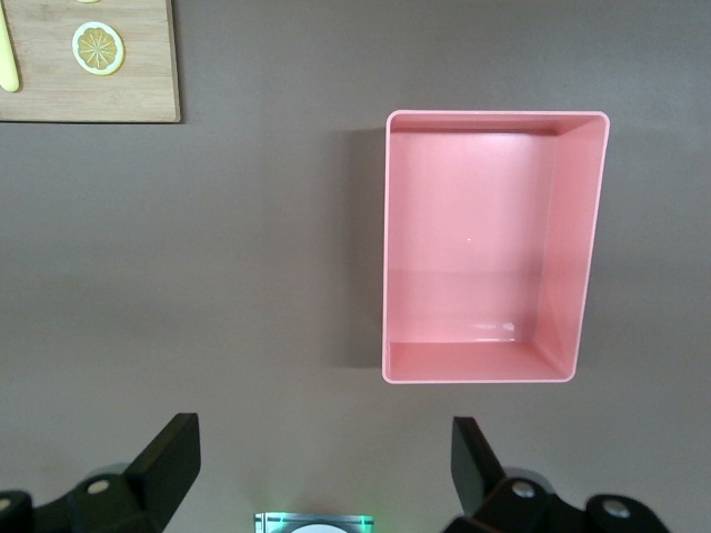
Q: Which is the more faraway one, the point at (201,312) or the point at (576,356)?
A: The point at (201,312).
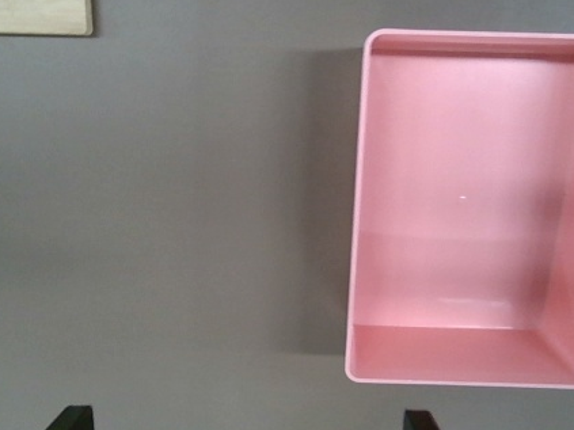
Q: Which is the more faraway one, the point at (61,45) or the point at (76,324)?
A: The point at (76,324).
